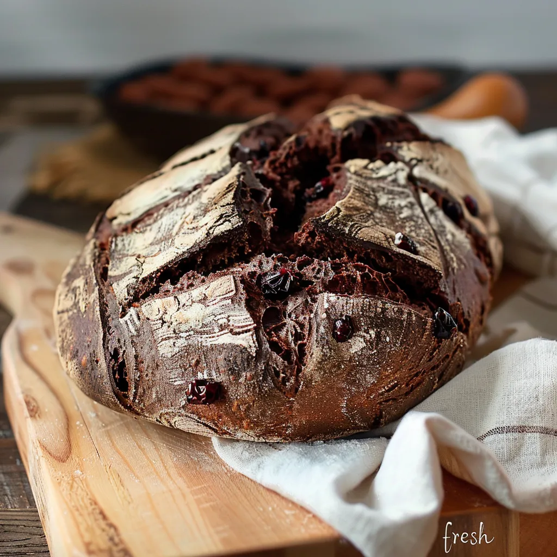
Estimate how far from the lens the dark berry piece near (277, 283) is.
Answer: 46.5 cm
distance camera the dark baking pan near (200, 124)
Answer: 74.4 cm
The spot at pixel (407, 138) vs the spot at pixel (374, 93): is the first one farther from the camera?
Answer: no
Distance, the dark baking pan near (200, 124) to the dark berry piece near (277, 283)?
Answer: 30.5 cm
Estimate depth: the spot at pixel (310, 358).
Answer: 45.6 cm
How far is the scored crust near (328, 257) located from the spot at pixel (310, 358)?
Answer: 5.0 cm
Estimate depth: the scored crust near (328, 257).
Answer: 47.8 cm
